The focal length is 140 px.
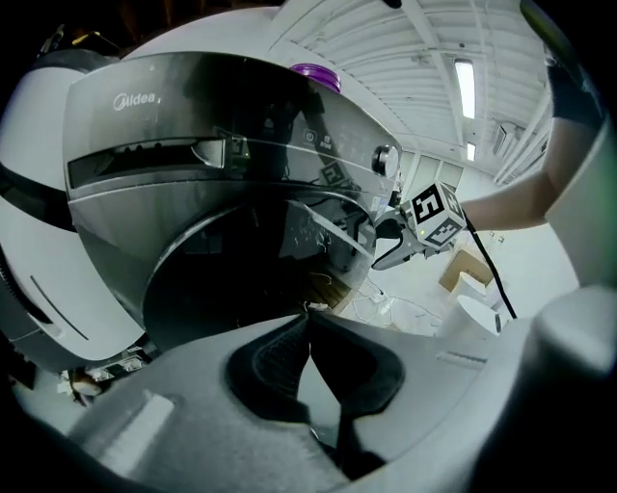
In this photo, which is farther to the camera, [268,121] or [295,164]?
[295,164]

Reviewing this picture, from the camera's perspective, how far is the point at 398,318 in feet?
4.018

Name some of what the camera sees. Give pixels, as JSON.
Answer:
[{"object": "Midea washing machine", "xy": [145, 124]}]

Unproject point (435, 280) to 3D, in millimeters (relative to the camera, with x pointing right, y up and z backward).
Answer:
(1995, -545, -1812)

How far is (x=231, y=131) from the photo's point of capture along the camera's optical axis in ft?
0.355

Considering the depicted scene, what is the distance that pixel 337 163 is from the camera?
0.192 meters

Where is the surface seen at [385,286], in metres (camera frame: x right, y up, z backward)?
(0.905, -0.474, -1.545)

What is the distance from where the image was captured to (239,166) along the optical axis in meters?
0.130

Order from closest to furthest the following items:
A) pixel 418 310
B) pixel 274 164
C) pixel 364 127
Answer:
pixel 274 164, pixel 364 127, pixel 418 310

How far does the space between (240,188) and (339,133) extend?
0.150m

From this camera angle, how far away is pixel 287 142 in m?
0.141

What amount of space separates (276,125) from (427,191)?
0.244m

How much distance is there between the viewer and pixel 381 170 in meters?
0.250

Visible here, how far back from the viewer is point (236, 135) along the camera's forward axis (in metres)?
0.113

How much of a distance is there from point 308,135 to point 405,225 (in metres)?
0.228

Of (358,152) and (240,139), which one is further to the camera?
(358,152)

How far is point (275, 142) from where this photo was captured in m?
0.136

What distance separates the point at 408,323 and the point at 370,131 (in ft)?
5.412
